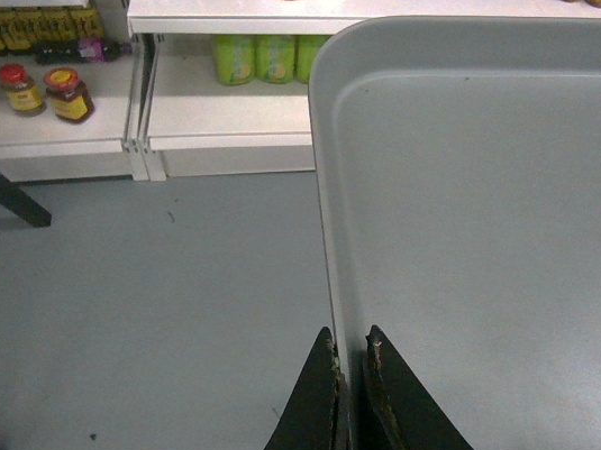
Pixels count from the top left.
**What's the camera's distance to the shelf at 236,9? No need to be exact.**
~95 cm.

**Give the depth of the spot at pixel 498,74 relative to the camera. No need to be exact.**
~16 cm.

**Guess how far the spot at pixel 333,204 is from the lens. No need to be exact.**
~12 cm.

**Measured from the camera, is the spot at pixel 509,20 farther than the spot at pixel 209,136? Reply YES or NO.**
NO.

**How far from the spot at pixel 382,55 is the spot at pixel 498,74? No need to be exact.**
~4 cm.

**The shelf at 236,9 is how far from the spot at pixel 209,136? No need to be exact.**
~29 cm.

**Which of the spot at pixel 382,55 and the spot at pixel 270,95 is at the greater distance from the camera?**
The spot at pixel 270,95.

